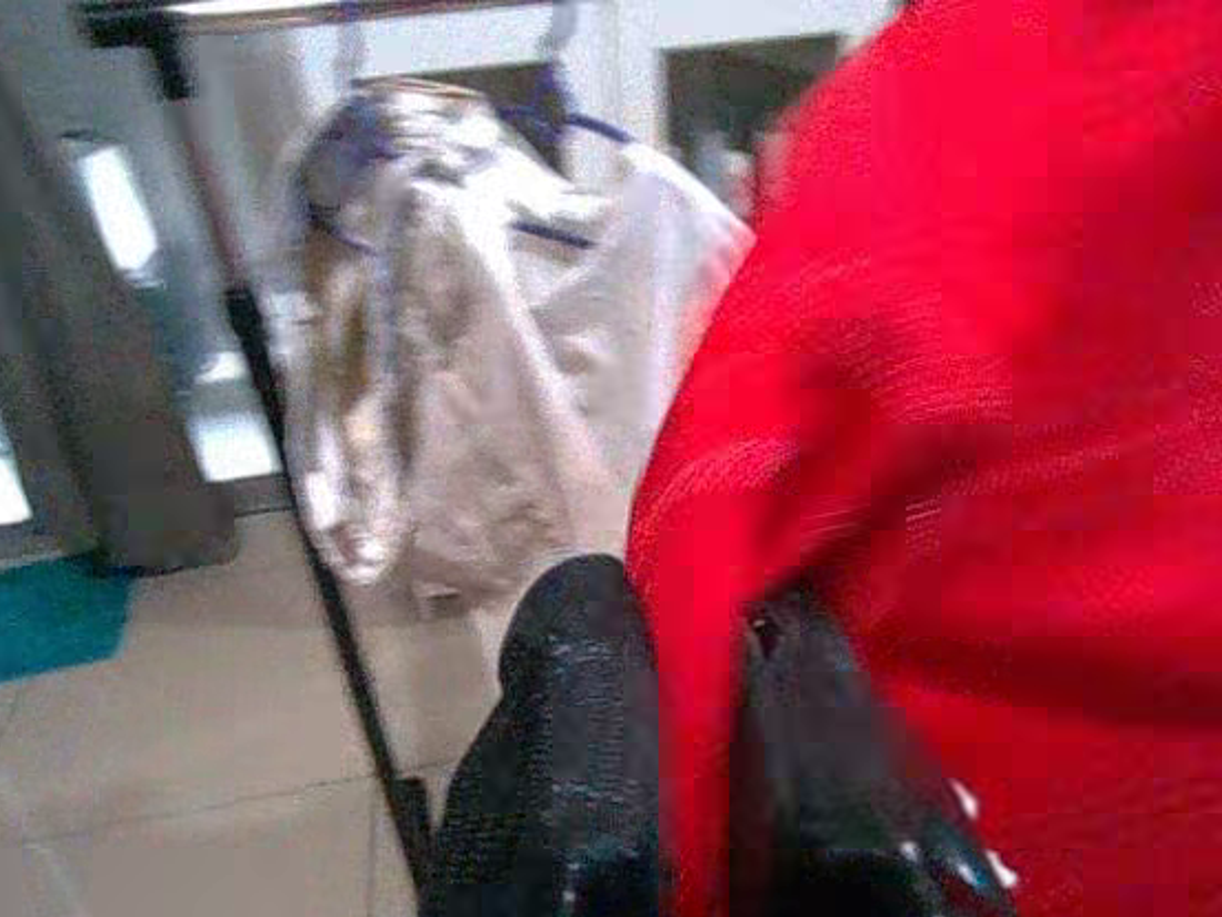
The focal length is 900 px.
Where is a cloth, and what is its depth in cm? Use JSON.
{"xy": [487, 370], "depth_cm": 54.4}
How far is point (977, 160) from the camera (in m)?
0.090
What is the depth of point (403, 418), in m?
0.620
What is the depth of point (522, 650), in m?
0.070
